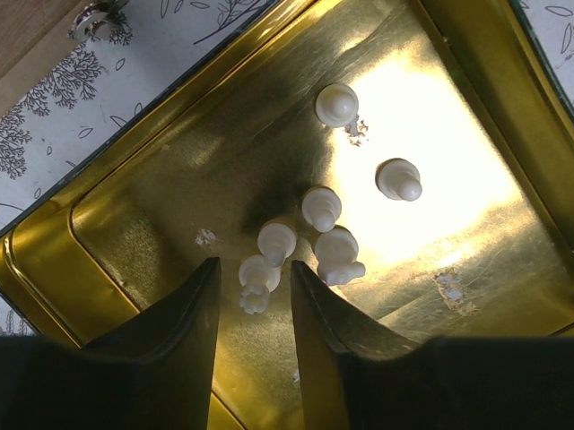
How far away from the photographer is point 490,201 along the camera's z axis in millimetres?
158

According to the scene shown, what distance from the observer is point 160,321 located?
84 mm

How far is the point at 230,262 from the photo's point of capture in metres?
0.170

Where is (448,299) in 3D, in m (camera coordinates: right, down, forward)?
(0.070, 0.037, 0.171)

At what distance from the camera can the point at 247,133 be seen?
15.4cm

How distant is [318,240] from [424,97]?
0.225 ft

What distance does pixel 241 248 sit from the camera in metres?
0.168

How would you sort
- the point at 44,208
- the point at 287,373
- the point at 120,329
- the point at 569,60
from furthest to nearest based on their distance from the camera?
the point at 287,373
the point at 569,60
the point at 44,208
the point at 120,329

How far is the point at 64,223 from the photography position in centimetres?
16.1

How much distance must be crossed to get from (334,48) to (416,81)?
0.108 feet

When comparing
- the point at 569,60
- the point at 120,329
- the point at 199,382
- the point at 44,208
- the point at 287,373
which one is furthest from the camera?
the point at 287,373

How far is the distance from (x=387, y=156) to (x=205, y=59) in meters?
0.082

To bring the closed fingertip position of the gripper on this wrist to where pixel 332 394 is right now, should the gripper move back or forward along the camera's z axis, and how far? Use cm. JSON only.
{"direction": "back", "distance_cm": 7.7}

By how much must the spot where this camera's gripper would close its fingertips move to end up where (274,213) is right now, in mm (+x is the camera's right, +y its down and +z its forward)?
(6, -21, 15)

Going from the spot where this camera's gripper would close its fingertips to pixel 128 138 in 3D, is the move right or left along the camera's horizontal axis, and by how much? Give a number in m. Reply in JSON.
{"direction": "left", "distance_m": 0.038}

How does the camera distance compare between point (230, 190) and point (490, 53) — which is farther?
point (230, 190)

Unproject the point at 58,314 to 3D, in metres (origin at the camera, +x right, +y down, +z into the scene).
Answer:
(-0.084, 0.037, 0.135)

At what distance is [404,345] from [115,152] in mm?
100

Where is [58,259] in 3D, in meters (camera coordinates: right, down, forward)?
(-0.093, 0.018, 0.151)

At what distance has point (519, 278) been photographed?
0.167m

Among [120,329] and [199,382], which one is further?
[199,382]

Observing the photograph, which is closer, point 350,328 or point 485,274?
point 350,328

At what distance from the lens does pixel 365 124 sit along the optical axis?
152 mm

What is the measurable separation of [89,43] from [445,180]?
15.4 centimetres

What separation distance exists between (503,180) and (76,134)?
17.7cm

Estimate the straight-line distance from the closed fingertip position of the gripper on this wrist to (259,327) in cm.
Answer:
4.4

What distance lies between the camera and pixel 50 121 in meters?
0.160
